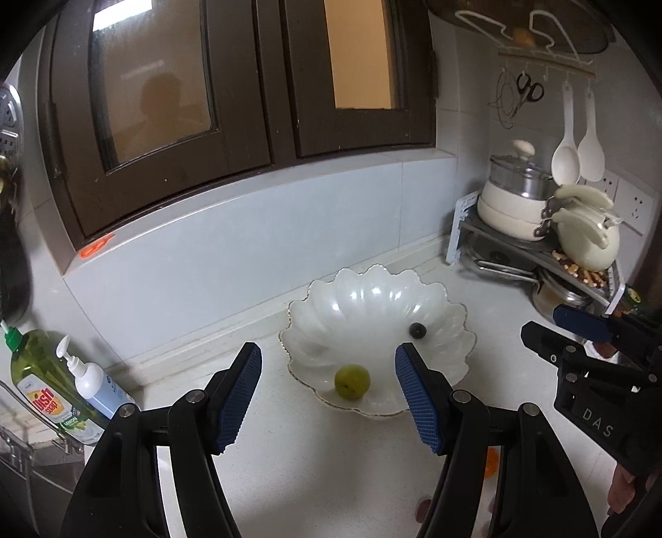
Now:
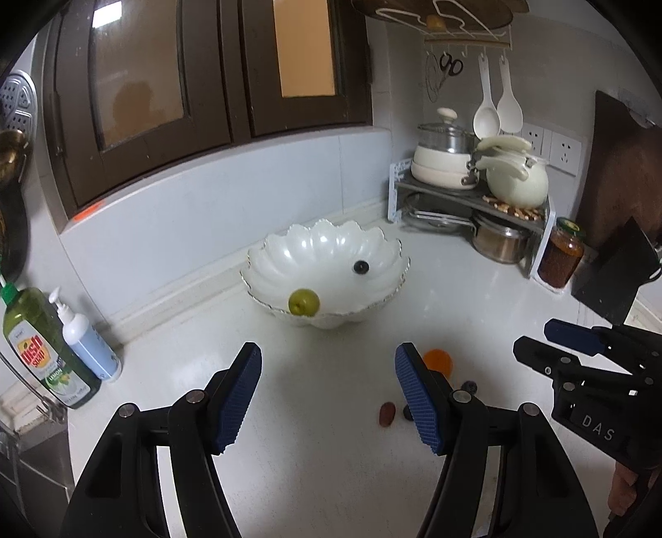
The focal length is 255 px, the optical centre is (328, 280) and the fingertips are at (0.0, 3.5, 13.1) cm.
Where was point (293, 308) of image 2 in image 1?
[340, 388]
